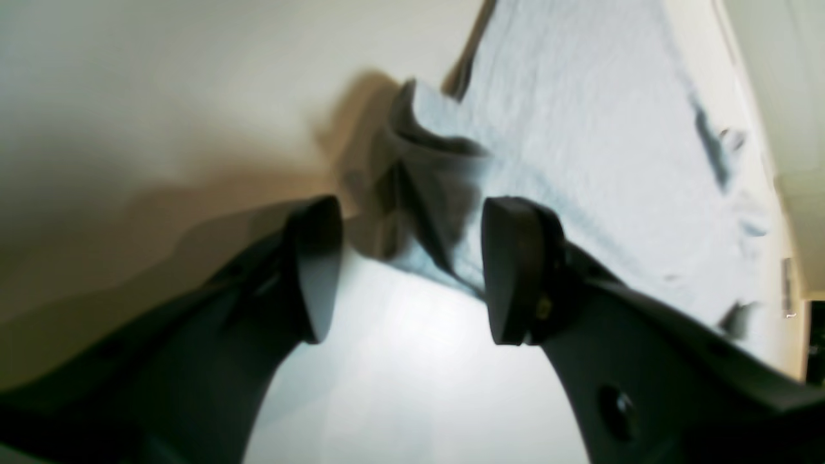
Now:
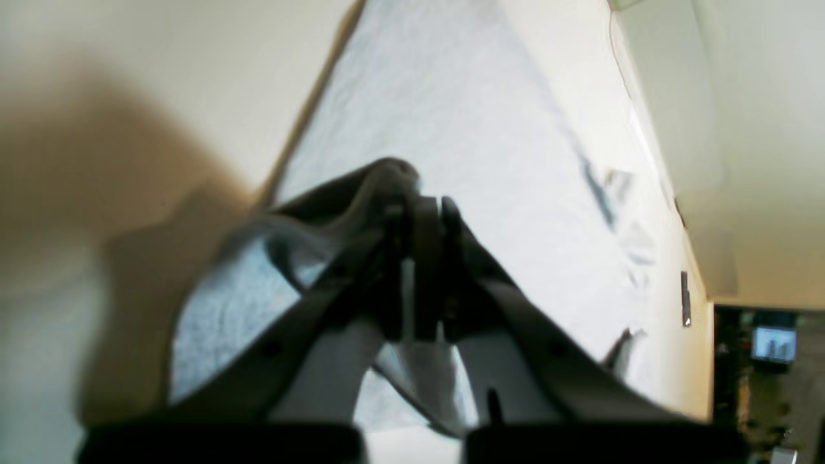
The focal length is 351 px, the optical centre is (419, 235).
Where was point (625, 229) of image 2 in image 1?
[735, 194]
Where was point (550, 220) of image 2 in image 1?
[670, 163]
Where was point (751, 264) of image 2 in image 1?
out of view
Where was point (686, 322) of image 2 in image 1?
[787, 312]
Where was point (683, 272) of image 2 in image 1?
[785, 259]
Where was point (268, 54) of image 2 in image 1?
out of view
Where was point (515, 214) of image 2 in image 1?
[642, 149]
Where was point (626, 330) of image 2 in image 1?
[737, 302]
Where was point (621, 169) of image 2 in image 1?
[734, 127]
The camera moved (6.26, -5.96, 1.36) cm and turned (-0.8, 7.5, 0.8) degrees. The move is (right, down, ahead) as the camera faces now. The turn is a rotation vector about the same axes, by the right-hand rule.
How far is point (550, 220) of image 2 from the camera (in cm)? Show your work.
In image 1: (670, 163)
Lens distortion: small
With the camera's turn undone = (670, 163) rotated by (0.8, -7.5, -0.8) degrees = (606, 161)
Parallax in y = 161 - 220 = -59 px
Pixels from centre = 161 - 235 = -74 px
Depth = (focal length * move down - pixels from centre * move ahead) / parallax = (351 * (-5.96) - (-74) * 1.36) / (-59) = (-2091.96 - (-100.64)) / (-59) = -1991.32 / (-59) = 33.8 cm
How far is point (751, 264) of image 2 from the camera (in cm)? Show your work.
In image 1: out of view, so can't triangulate
Depth by eye ≈ 97.1 cm
